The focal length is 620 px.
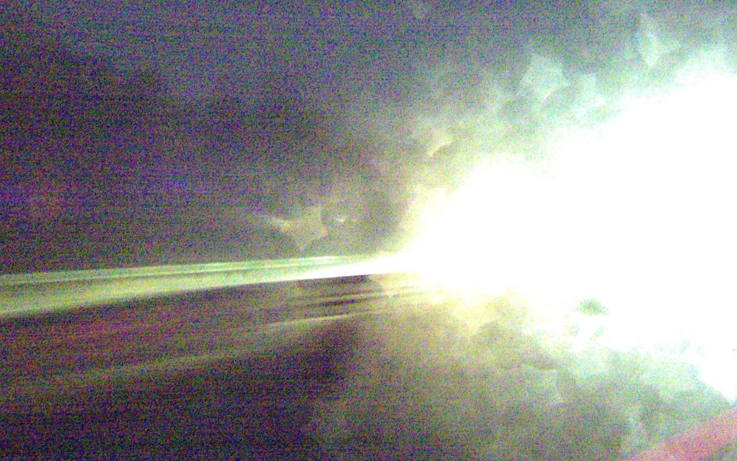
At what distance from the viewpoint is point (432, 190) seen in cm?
4826

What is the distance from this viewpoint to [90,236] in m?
28.5

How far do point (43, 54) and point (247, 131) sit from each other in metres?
11.0

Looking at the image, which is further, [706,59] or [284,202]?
[284,202]

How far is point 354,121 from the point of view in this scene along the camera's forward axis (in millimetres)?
40328

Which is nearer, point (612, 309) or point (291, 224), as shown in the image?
point (612, 309)

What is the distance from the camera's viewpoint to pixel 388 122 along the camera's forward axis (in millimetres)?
49986

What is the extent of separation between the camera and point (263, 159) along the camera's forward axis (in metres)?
32.6

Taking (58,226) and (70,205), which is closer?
(58,226)

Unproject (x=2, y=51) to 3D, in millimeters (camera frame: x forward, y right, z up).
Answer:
(22873, -12916, 6147)

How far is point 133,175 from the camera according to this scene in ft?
92.6

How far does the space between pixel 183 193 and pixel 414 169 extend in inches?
806

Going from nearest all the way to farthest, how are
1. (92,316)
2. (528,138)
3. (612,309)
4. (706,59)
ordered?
(706,59)
(92,316)
(612,309)
(528,138)

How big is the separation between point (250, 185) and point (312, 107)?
224 inches

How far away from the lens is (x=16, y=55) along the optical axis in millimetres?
24221

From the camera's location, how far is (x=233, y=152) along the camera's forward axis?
3157 centimetres

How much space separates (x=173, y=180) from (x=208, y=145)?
12.6ft

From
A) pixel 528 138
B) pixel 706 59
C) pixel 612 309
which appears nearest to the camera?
pixel 706 59

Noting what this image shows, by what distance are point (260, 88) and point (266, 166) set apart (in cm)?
404

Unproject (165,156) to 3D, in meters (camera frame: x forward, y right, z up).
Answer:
(31.16, -9.89, 3.54)

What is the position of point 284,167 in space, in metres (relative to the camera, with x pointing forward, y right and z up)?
(36.18, -4.80, 3.55)

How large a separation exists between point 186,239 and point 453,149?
89.3 ft

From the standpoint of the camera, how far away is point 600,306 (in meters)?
9.00
